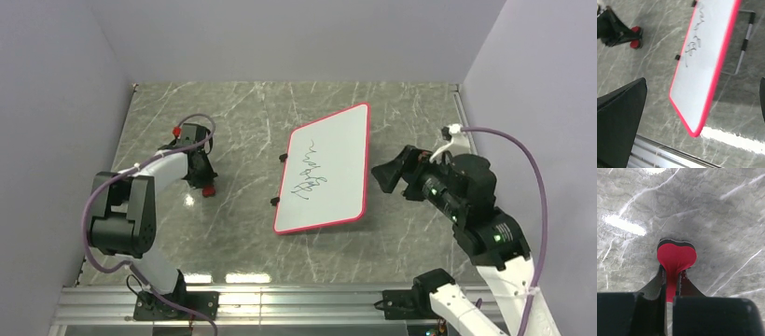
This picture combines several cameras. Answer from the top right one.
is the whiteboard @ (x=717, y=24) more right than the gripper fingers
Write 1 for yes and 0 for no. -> 1
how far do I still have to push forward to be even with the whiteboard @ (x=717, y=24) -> About 0.144m.
